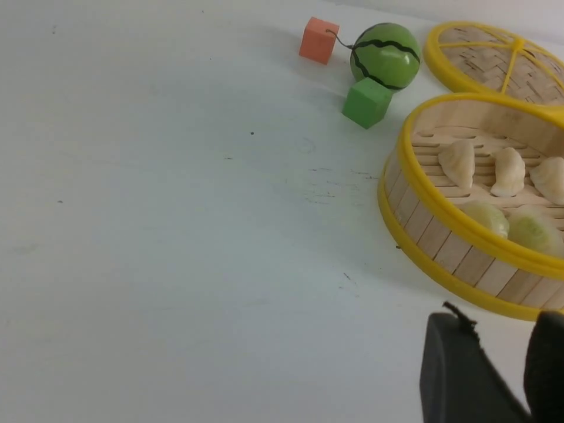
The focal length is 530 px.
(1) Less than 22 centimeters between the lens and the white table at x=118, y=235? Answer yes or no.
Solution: No.
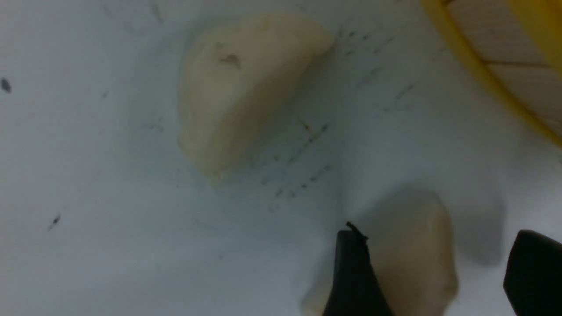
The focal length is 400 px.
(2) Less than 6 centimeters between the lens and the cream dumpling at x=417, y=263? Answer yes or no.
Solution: No.
